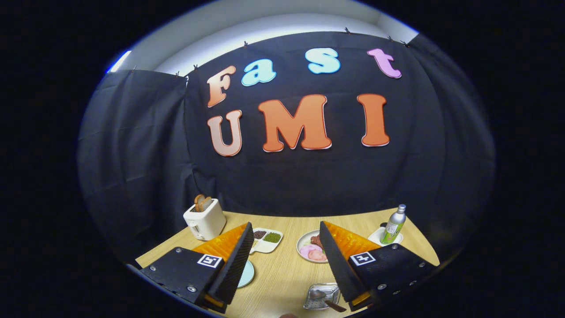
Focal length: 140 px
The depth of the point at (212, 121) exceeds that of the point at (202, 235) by 15 in.
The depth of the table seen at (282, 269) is 15 in.
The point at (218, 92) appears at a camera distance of 32 in.
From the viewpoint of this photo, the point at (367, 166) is 26 in away.
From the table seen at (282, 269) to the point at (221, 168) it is 32 in.
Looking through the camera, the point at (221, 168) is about 37 in away.
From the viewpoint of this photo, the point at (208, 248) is 3 in away.
